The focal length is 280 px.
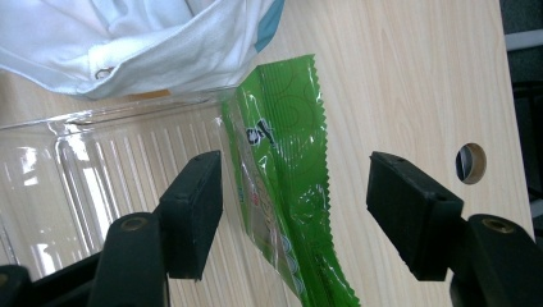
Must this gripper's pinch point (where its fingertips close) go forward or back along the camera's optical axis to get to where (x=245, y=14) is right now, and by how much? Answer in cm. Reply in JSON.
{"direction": "forward", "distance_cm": 4.7}

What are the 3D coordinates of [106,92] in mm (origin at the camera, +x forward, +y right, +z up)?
(135, -80, 30)

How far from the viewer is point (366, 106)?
28.3cm

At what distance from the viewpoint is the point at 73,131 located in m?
0.212

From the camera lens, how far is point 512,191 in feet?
1.140

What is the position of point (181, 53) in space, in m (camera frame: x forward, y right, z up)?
(0.138, -0.045, 0.050)

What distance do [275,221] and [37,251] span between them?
205 mm

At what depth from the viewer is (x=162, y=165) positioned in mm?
231

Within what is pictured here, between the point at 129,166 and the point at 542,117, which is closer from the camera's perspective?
the point at 129,166

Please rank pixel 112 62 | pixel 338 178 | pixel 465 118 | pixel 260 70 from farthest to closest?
pixel 465 118 → pixel 338 178 → pixel 112 62 → pixel 260 70

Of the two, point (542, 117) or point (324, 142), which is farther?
point (542, 117)

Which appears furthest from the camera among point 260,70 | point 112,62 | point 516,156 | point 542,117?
point 542,117

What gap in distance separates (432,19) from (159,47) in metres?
0.302

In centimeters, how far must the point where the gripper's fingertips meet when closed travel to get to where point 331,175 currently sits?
17.1

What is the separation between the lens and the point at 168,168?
23.2cm

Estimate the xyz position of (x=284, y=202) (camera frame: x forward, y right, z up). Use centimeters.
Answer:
(11.1, 0.6, -2.0)

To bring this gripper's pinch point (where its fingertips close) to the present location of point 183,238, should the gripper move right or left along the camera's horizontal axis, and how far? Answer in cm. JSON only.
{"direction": "left", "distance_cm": 3.0}

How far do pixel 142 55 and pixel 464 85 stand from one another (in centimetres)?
34.2

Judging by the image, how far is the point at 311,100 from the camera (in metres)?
0.104

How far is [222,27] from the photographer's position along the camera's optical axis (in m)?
0.142

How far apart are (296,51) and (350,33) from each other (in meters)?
0.061

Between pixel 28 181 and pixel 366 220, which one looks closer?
pixel 28 181

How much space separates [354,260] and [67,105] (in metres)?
0.292

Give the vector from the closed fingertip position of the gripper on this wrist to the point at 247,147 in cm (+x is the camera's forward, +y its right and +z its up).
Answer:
(0.6, -1.9, 0.9)

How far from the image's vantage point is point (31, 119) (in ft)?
0.670

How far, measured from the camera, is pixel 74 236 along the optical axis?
0.705 feet

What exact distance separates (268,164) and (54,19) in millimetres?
179
